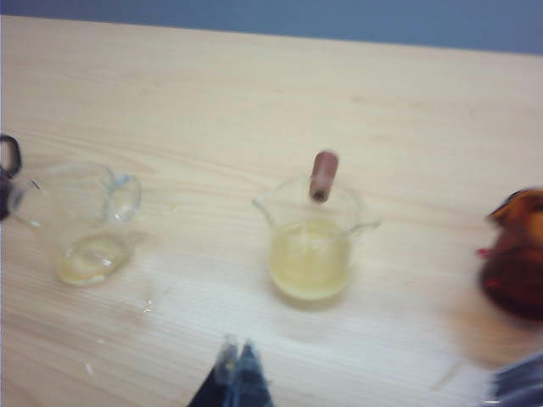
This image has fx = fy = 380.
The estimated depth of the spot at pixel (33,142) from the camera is 40 centimeters.
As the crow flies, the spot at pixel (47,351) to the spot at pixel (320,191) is 19 centimeters.
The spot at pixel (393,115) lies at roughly 43 centimeters from the camera.
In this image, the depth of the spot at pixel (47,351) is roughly 22 centimeters.
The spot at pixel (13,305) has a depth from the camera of 25 centimeters.
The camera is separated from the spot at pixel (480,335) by 23 centimeters.
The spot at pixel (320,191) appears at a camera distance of 27 centimeters.
